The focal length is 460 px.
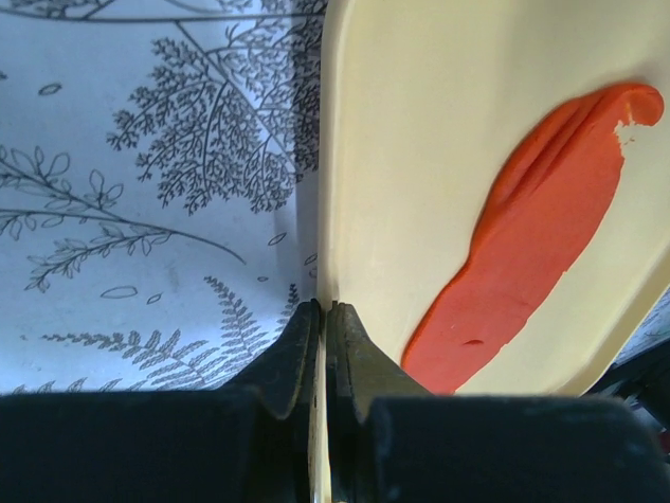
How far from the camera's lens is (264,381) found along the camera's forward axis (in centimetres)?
8.1

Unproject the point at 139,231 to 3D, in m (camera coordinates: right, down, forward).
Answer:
(-0.047, -0.005, 0.109)

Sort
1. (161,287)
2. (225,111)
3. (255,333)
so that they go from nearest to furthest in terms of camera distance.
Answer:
(225,111) → (161,287) → (255,333)

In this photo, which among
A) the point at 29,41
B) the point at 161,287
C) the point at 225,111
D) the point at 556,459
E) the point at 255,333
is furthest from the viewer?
the point at 255,333

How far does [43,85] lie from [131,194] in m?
0.028

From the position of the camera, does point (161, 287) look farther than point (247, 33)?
Yes

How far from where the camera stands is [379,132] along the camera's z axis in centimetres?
12.2

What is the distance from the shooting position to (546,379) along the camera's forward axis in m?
0.320

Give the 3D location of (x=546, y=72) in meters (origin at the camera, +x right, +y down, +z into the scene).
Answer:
(0.062, -0.053, 0.133)

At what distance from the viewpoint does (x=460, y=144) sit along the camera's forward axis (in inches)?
5.39

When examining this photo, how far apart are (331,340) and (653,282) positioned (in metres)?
0.256

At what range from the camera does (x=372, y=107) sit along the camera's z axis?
0.117 meters

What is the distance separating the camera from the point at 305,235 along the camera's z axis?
13.4 cm

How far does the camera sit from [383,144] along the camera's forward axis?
0.411 ft

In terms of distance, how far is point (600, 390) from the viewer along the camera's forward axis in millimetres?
376

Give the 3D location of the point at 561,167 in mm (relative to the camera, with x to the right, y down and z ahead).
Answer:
(80, -30, 160)

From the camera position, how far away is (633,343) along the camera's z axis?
1.181 ft

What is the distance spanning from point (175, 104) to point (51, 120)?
0.076 feet

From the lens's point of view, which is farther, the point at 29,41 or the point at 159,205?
the point at 159,205

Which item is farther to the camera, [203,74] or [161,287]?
[161,287]

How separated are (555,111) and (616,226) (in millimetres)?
103

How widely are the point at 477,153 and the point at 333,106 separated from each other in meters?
0.055

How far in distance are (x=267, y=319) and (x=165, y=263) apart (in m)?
0.043
